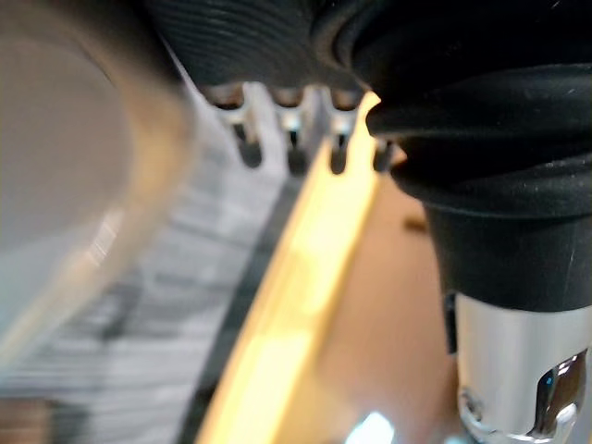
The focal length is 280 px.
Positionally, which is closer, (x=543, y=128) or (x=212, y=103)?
(x=543, y=128)

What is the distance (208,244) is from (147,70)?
537 mm

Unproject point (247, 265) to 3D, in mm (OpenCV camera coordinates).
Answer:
(-146, 90, 706)

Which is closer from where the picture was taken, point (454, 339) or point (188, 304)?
point (454, 339)

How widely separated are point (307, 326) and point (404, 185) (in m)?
0.543

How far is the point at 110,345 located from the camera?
54.9 centimetres

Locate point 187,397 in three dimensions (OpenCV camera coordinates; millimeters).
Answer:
(-290, 411, 686)

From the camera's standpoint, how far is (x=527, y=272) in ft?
0.209

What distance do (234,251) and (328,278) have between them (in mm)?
244

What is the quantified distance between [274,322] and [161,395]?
0.364 m

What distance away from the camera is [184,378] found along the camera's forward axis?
669 millimetres

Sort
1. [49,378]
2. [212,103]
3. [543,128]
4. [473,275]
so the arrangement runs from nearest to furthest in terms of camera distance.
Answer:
[543,128] → [473,275] → [212,103] → [49,378]

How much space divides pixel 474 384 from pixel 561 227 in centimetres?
6.3

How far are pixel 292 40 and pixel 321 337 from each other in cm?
60.0

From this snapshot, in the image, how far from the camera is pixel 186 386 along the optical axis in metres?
0.677

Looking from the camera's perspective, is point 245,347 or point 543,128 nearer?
point 543,128

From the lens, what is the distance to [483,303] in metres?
0.076

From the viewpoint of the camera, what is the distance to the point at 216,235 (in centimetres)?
63.5

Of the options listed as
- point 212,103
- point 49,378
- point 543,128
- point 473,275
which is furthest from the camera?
point 49,378

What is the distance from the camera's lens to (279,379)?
56.2 centimetres

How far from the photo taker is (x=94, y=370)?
21.30 inches

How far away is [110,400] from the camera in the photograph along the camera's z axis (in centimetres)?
57.3

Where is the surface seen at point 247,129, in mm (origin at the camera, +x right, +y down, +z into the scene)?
(-28, -49, 136)
